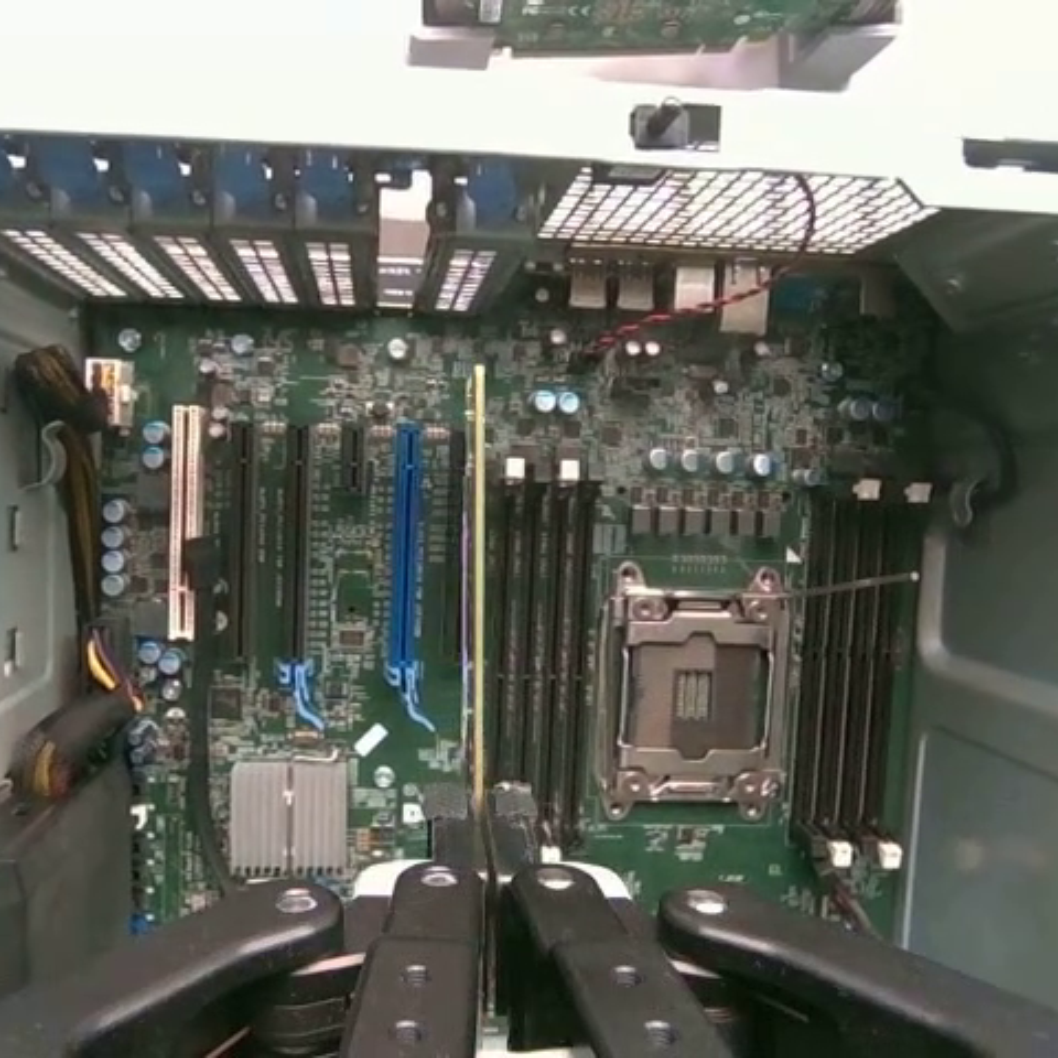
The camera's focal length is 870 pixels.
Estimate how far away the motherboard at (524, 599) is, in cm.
34.0
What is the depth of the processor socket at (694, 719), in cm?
34.4
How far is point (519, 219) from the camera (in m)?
0.221
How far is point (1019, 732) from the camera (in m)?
0.294
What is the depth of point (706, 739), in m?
0.343
